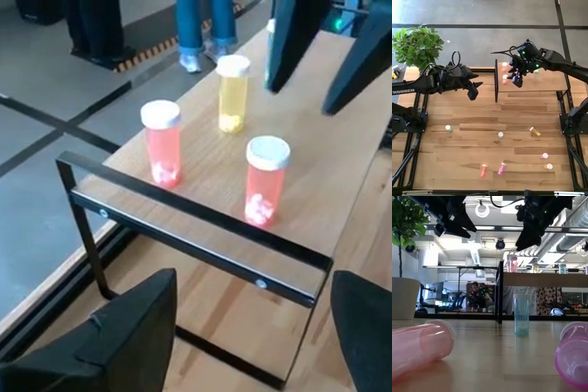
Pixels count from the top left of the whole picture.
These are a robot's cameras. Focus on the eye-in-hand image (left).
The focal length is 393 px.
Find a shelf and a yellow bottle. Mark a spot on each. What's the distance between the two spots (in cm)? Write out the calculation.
Shelf: pixel (345, 201), depth ≈ 29.8 cm
Yellow bottle: pixel (231, 93), depth ≈ 33.4 cm
Gap across the image ≈ 12.7 cm
Depth gap = 33.4 - 29.8 = 3.6 cm
Straight-line distance = √(gap across the image² + depth gap²) = √(12.7² + 3.6²) = 13.2 cm
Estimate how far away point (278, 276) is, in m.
0.250
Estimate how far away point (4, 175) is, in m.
1.725
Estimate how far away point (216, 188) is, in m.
0.305
